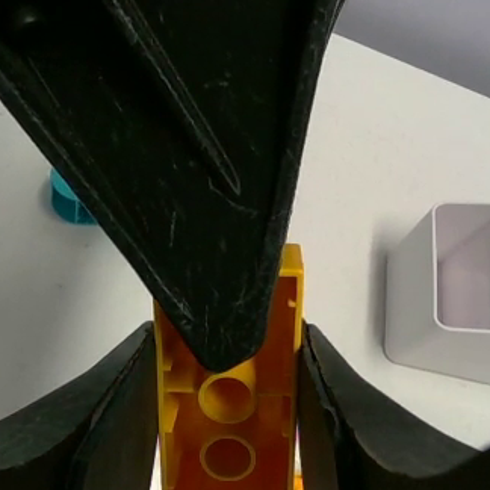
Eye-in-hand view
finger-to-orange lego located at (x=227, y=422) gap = 2.5 cm
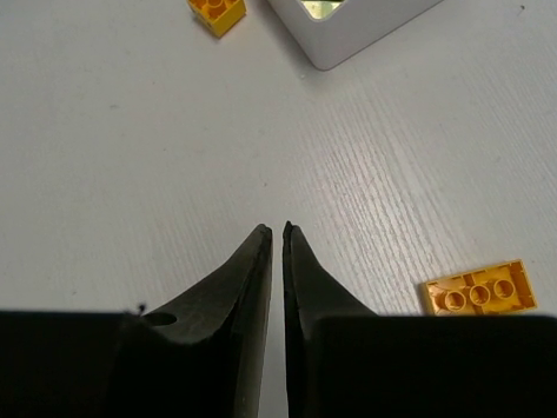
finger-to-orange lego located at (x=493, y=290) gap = 20.2 cm
